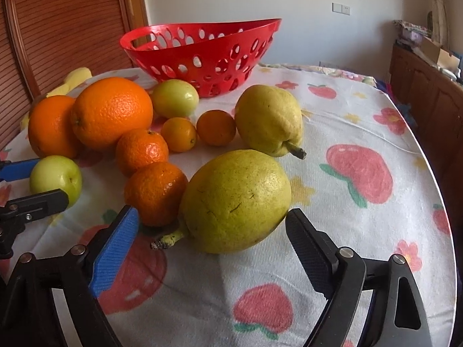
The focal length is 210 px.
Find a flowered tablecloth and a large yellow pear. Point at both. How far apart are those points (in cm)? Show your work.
Flowered tablecloth: at (369, 231), depth ≈ 11.2 cm
Large yellow pear: at (236, 201), depth ≈ 9.5 cm
Difference in the image plane ≈ 11.1 cm
Depth difference = 11.2 - 9.5 = 1.7 cm
Distance = sqrt(difference in the image plane^2 + depth difference^2) = sqrt(11.1^2 + 1.7^2) = 11.2 cm
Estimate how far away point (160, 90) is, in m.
0.224
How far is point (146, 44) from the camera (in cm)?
32.0
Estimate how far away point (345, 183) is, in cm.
15.0
